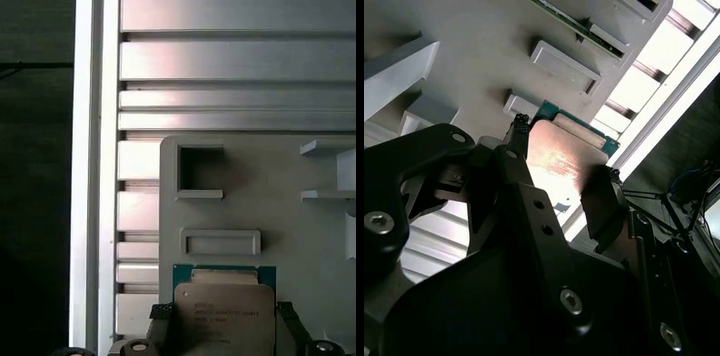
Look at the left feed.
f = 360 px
**From end to end, how long is the shallow rectangular pocket block at x=219, y=242?**
About 58 mm

**How far does the shallow rectangular pocket block at x=219, y=242 lie from the point of view of this shot?**
About 264 mm

**Distance, the shallow rectangular pocket block at x=219, y=242 to the cpu at x=223, y=327?**
About 114 mm

**Tell me: the cpu at x=223, y=327 or the fixture plate at x=294, y=227, which is nearer the camera?**
The cpu

**Edge to edge, how wide is the shallow rectangular pocket block at x=219, y=242?**
About 19 mm

